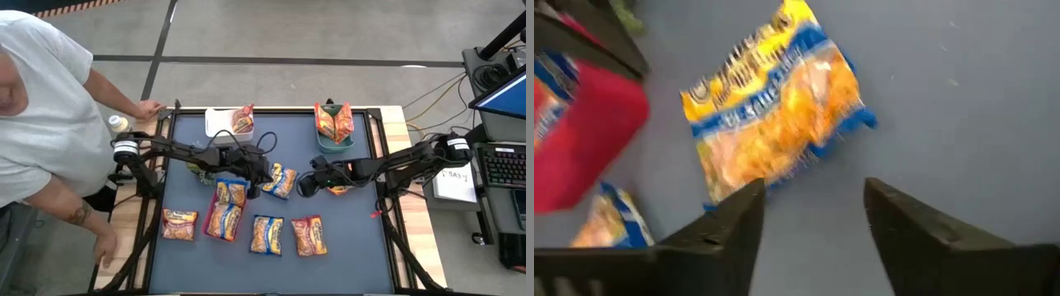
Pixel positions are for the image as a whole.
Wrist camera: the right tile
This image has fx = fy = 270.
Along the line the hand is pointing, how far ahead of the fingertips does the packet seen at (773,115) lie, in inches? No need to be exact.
2 in
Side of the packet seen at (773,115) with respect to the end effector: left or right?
left
